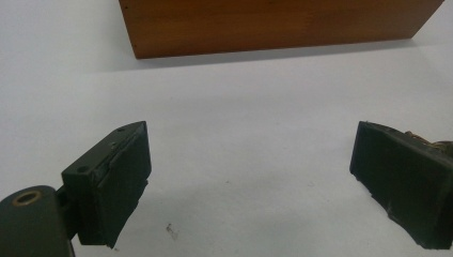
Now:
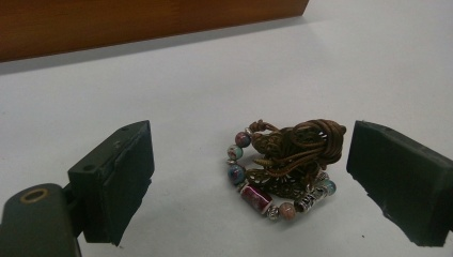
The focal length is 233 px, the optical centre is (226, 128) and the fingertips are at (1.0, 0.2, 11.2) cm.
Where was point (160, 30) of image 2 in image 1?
[287, 41]
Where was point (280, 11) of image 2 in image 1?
[393, 33]
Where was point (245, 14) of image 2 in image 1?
[361, 34]
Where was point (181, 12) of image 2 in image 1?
[310, 27]
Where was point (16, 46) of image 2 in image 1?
[178, 45]
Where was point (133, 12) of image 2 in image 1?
[273, 24]
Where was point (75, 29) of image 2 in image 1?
[224, 35]
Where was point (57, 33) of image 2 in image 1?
[210, 37]
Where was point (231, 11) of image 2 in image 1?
[351, 30]
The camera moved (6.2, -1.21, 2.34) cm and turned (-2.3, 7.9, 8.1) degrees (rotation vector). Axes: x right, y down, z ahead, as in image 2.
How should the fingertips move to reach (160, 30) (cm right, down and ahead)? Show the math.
Match in image 1: (287, 41)
Lens distortion: small
With the camera's turn undone = (287, 41) rotated by (2.3, -7.9, -8.1) degrees = (241, 27)
Shift in x = 241 − 160 = 81 px
Pixels from centre = 241 − 226 = 15 px
Depth = (focal length × move right − pixels from centre × move ahead) ÷ shift = (233 × 6.2 − 15 × 2.34) ÷ 81 = (1444.6 − 35.1) ÷ 81 = 1409.5 ÷ 81 = 17.4 cm
Right of the camera = (x − centre x) × depth ÷ focal length = (160 − 226) × 17.4 ÷ 233 = -4.9 cm
Down from the camera = (y − centre y) × depth ÷ focal length = (30 − 128) × 17.4 ÷ 233 = -7.3 cm
From the fingertips = (right, down, depth) − fingertips = (-4.9, -7.3, 17.4) − (1.0, 0.2, 11.2) = (-5.9, -7.5, 6.2) cm
Would closing now pinch that exact spot? no
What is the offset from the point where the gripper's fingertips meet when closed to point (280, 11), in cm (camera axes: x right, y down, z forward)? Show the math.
Match in image 1: (393, 33)
Lens distortion: small
With the camera's turn undone = (393, 33) rotated by (2.3, -7.9, -8.1) degrees = (337, 11)
Shift in x = 337 − 280 = 57 px
Pixels from centre = 337 − 226 = 111 px
Depth = (focal length × move right − pixels from centre × move ahead) ÷ shift = (233 × 6.2 − 111 × 2.34) ÷ 57 = (1444.6 − 259.74) ÷ 57 = 1184.86 ÷ 57 = 20.8 cm
Right of the camera = (x − centre x) × depth ÷ focal length = (280 − 226) × 20.8 ÷ 233 = 4.8 cm
Down from the camera = (y − centre y) × depth ÷ focal length = (11 − 128) × 20.8 ÷ 233 = -10.4 cm
From the fingertips = (right, down, depth) − fingertips = (4.8, -10.4, 20.8) − (1.0, 0.2, 11.2) = (3.8, -10.6, 9.6) cm
Would closing now pinch that exact spot? no
